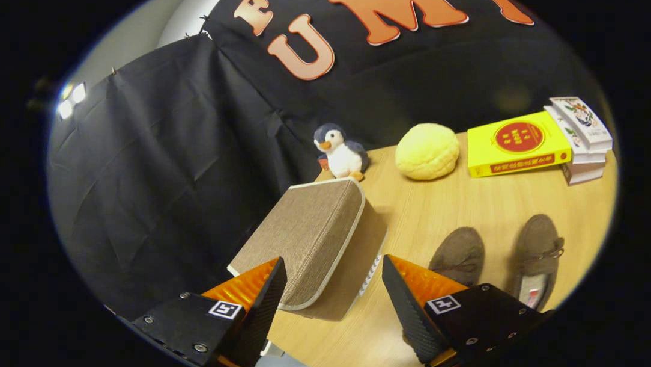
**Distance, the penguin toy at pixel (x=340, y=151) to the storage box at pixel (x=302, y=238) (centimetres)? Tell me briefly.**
Somewhere around 38.8 centimeters.

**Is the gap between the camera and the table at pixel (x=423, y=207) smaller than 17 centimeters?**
No.

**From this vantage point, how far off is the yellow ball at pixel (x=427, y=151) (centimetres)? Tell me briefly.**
39.2 centimeters.

